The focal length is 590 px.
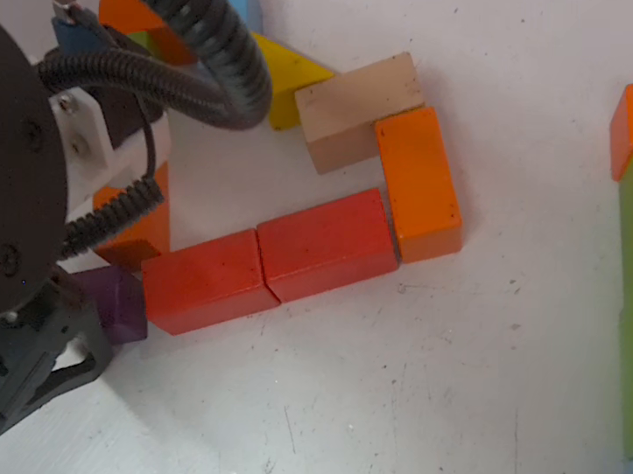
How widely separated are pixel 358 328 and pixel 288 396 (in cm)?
4.7

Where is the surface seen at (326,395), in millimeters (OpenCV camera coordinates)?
(4, 73, 278)

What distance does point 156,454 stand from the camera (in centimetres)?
28.5

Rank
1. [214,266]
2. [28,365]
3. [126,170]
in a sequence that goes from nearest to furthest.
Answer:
[28,365], [126,170], [214,266]

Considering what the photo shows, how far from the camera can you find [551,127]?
307 mm

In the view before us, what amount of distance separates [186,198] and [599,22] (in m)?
0.24

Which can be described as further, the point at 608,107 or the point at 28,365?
the point at 608,107

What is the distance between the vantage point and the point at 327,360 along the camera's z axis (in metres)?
0.28

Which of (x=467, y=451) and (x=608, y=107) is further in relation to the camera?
(x=608, y=107)

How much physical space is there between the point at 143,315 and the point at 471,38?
0.23 metres

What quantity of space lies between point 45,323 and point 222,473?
117 mm

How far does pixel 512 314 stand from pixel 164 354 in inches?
6.96

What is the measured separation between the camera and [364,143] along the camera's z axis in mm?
311

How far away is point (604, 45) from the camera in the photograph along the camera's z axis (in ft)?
1.04

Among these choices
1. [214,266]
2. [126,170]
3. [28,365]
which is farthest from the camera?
[214,266]

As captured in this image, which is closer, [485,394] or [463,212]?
[485,394]

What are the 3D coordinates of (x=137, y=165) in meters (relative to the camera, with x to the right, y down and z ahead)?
(-0.074, -0.025, 0.251)

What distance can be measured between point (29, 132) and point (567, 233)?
0.24 metres

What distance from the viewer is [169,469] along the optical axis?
280 millimetres

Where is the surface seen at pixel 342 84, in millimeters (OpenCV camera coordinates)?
(13, -69, 309)

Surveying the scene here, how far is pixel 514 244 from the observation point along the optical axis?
0.29 meters

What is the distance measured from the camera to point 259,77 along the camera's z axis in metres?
0.12

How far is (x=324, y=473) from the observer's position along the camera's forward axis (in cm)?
26.3
